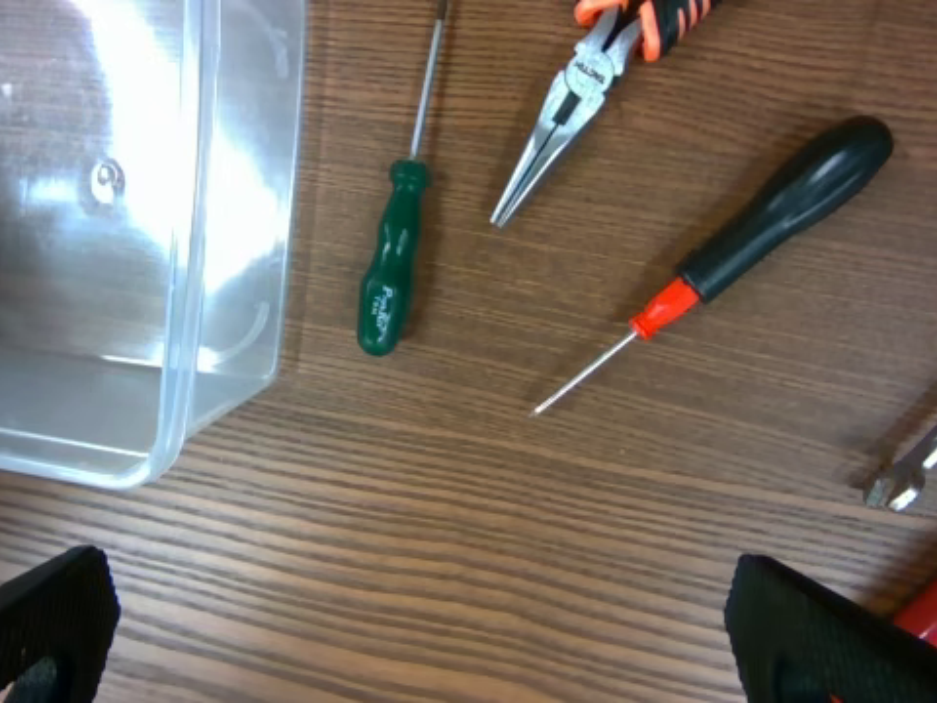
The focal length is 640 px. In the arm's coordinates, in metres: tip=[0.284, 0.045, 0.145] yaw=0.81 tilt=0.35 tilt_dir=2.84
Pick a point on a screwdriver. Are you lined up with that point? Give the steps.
Screwdriver: pixel (830, 168)
Where the gripper would land: (485, 390)
Error right in the picture ≈ 0.110 m
Error up in the picture ≈ 0.081 m
Picture right, in the arm's axes = (cos(yaw), sin(yaw)) = (cos(0.81), sin(0.81)) = (0.689, 0.724)
Picture up, in the arm's axes = (-sin(yaw), cos(yaw)) = (-0.724, 0.689)
Move = error right × picture right + error up × picture up = 0.110 × (0.689, 0.724) + 0.081 × (-0.724, 0.689) = (0.017, 0.135) m
Goal = tip + move = (0.284, 0.045) + (0.017, 0.135) = (0.301, 0.180) m
Length of the move = √(0.017² + 0.135²) = 0.136 m
Lined up (within 0.02 m)? 0.136 ≥ 0.02, so no
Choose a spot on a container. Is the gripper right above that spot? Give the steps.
Container: pixel (49, 139)
Where the gripper would land: (485, 390)
Error right in the picture ≈ -0.191 m
Error up in the picture ≈ 0.103 m
Picture right, in the arm's axes = (cos(yaw), sin(yaw)) = (cos(0.81), sin(0.81)) = (0.689, 0.724)
Picture up, in the arm's axes = (-sin(yaw), cos(yaw)) = (-0.724, 0.689)
Move = error right × picture right + error up × picture up = -0.191 × (0.689, 0.724) + 0.103 × (-0.724, 0.689) = (-0.206, -0.067) m
Goal = tip + move = (0.284, 0.045) + (-0.206, -0.067) = (0.078, -0.022) m
Length of the move = √((-0.206)² + (-0.067)²) = 0.217 m
Lined up (within 0.02 m)? 0.217 ≥ 0.02, so no
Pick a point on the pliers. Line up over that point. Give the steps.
Pliers: pixel (645, 28)
Where the gripper would land: (485, 390)
Error right in the picture ≈ 0.052 m
Error up in the picture ≈ 0.128 m
Picture right, in the arm's axes = (cos(yaw), sin(yaw)) = (cos(0.81), sin(0.81)) = (0.689, 0.724)
Picture up, in the arm's axes = (-sin(yaw), cos(yaw)) = (-0.724, 0.689)
Move = error right × picture right + error up × picture up = 0.052 × (0.689, 0.724) + 0.128 × (-0.724, 0.689) = (-0.057, 0.126) m
Goal = tip + move = (0.284, 0.045) + (-0.057, 0.126) = (0.227, 0.171) m
Length of the move = √((-0.057)² + 0.126²) = 0.138 m
Lined up already (within 0.02 m)? 0.138 ≥ 0.02, so no
